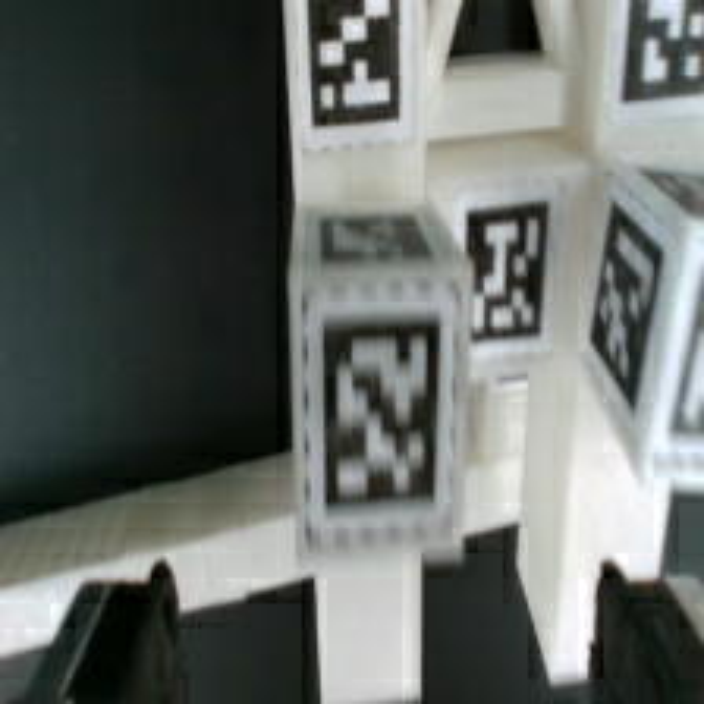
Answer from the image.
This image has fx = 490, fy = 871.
Query: quick q: the spot at (350, 592) under 300 millimetres from the cam? Write 1 for yes and 0 for no.
Result: 1
Query: Where along the depth axis is the spot at (388, 422), counting from the camera? (Unit: millimeters) Number only.
Result: 86
Query: I'd like the distance from the camera to the spot at (237, 237). (Unit: millimeters) Number only.
Result: 221
Query: camera to the spot at (485, 196) longer than camera to the spot at (67, 438)? Write 1 for yes and 0 for no.
Result: 0
Query: Need to know the nearer one: the spot at (429, 614) or the spot at (271, 583).
Result: spot at (271, 583)
